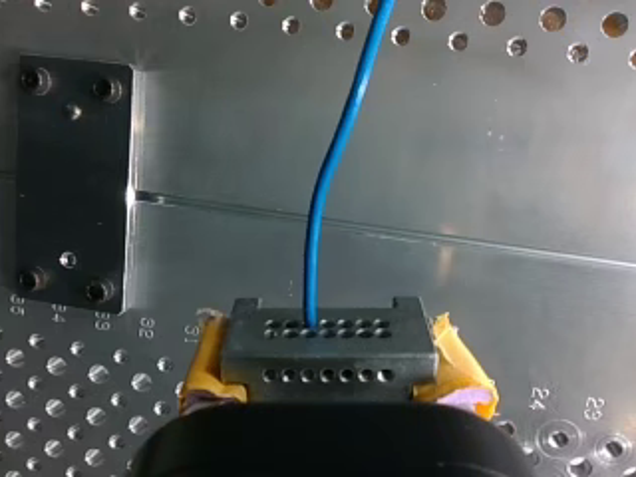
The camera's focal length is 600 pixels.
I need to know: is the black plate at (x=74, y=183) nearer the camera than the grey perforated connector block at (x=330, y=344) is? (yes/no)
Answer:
No
